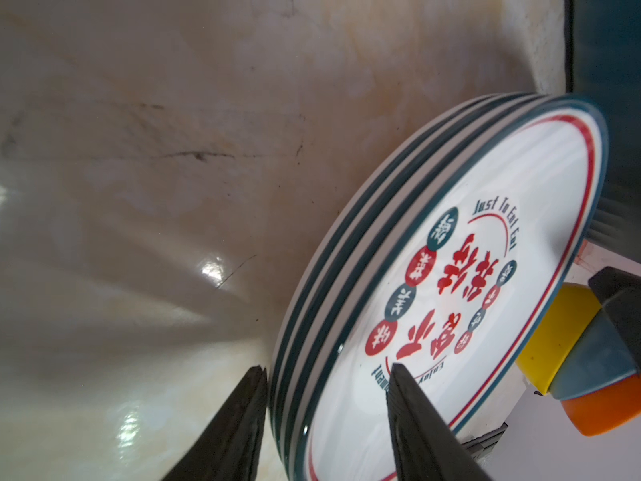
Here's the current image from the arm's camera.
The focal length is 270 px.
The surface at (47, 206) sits 62 millimetres from the camera.
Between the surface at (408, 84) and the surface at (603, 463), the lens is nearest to the surface at (408, 84).
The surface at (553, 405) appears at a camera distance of 642 millimetres.
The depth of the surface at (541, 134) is 96 millimetres.
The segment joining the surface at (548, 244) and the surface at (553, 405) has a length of 727 millimetres.
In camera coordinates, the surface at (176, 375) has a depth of 100 millimetres.
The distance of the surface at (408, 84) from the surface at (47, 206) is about 114 millimetres.
